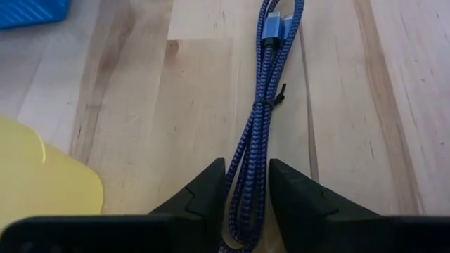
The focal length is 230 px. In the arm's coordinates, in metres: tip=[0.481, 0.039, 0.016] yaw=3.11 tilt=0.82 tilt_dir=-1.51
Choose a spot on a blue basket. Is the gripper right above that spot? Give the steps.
Blue basket: at (22, 13)
Spot straight below the gripper: (247, 168)
Gap right in the image: about -0.146 m
Gap up in the image: about 0.106 m
Image right, in the arm's axes = (cos(yaw), sin(yaw)) = (cos(3.11), sin(3.11)) = (-1.000, 0.032)
Image up, in the arm's axes = (-sin(yaw), cos(yaw)) = (-0.032, -1.000)
Move = gap right * image right + gap up * image up = -0.146 * (-1.000, 0.032) + 0.106 * (-0.032, -1.000) = (0.143, -0.111) m
Target = tip + move = (0.481, 0.039) + (0.143, -0.111) = (0.624, -0.072) m
Length of the move = sqrt(0.143^2 + (-0.111)^2) = 0.181 m
Lined up (within 0.02 m)? 0.181 >= 0.02, so no
